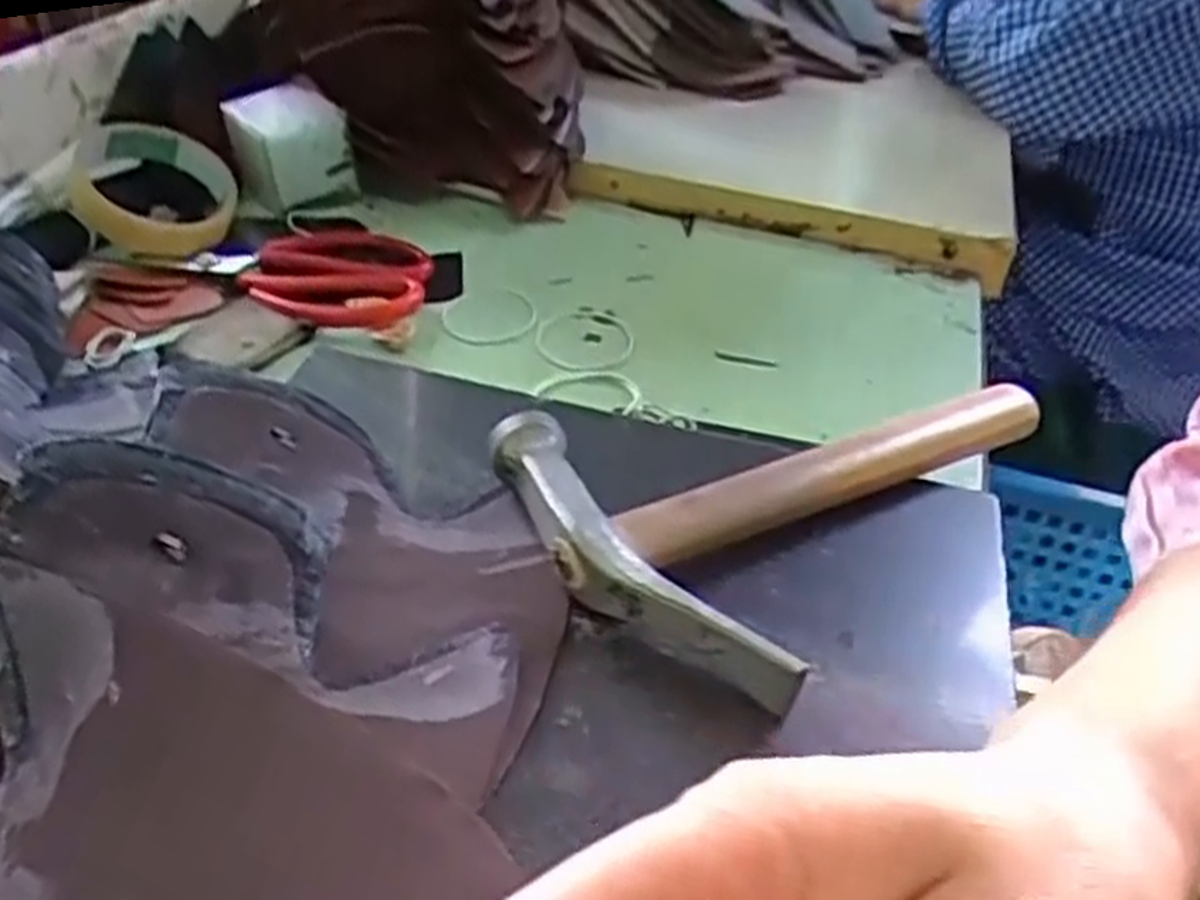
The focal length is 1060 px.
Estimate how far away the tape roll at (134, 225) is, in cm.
59.1
